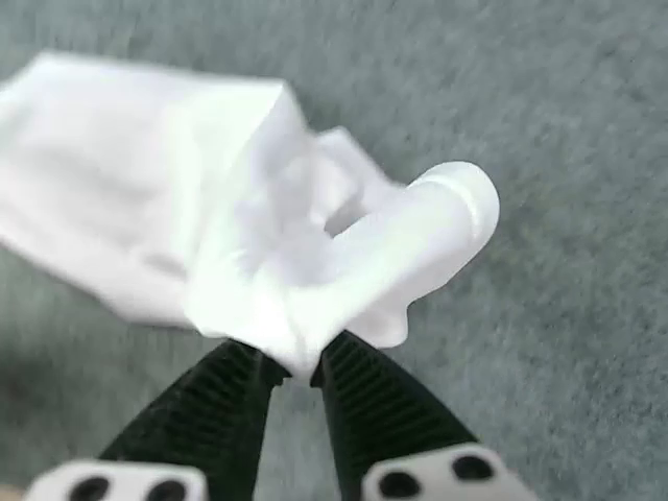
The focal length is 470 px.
### If I'm looking through this camera, how far away is the surface at [149, 49] (millimetres)? Answer in a sentence.
It's 276 millimetres away.

### Could you estimate how far the surface at [603, 289] is from the camera (millimetres)? Tell me briefly.
Around 289 millimetres.

### Is it the surface at [427, 302] or the surface at [422, 484] that's farther from the camera? Answer in a sentence.
I think the surface at [427, 302].

### Can you tell how far the surface at [474, 343] is from the camera (millimetres)? Tell me briefly.
Estimated at 292 millimetres.

### Can you measure the surface at [422, 484] to the surface at [204, 427] (millimetres)? Answer in a sentence.
That's roughly 40 millimetres.

